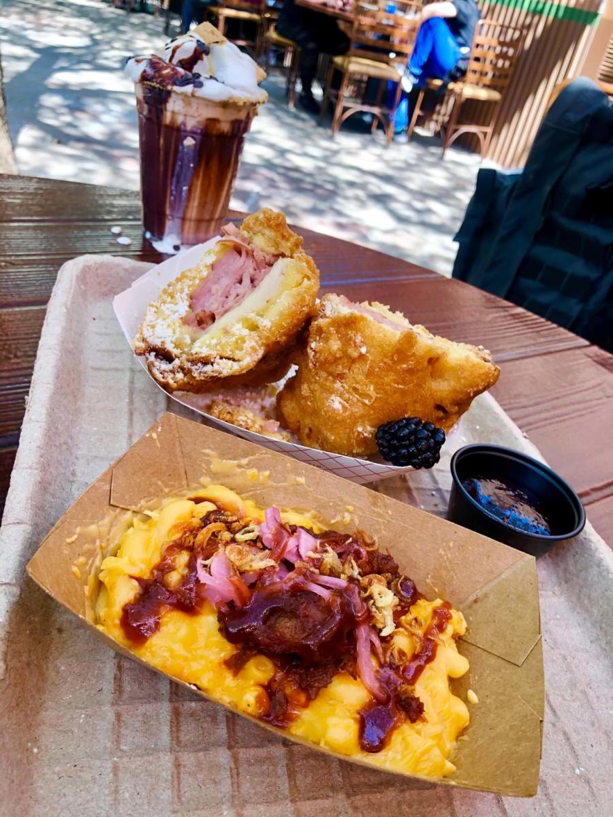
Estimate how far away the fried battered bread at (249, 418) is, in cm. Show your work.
Edge pixels: (207, 409), (290, 436)
Actual size ≈ 4.7 cm
Size in pixels = √((290 - 207)² + (436 - 409)²) = 87 px
Focal length ≈ 630 px
Distance = focal length × actual size / size in pixels = 630 × 4.7 / 87 = 34.0 cm
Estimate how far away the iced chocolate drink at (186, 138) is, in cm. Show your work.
Edge pixels: (189, 30), (214, 235)
Actual size ≈ 14.0 cm
Size in pixels = √((214 - 189)² + (235 - 30)²) = 207 px
Distance = focal length × actual size / size in pixels = 630 × 14.0 / 207 = 42.6 cm
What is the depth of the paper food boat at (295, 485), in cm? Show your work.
Edge pixels: (48, 533), (542, 754)
Actual size ≈ 23.0 cm
Size in pixels = √((542 - 48)² + (754 - 533)²) = 541 px
Distance = focal length × actual size / size in pixels = 630 × 23.0 / 541 = 26.8 cm
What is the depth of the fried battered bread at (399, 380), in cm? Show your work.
Edge pixels: (317, 306), (494, 385)
Actual size ≈ 10.4 cm
Size in pixels = √((494 - 317)² + (385 - 306)²) = 194 px
Distance = focal length × actual size / size in pixels = 630 × 10.4 / 194 = 33.8 cm
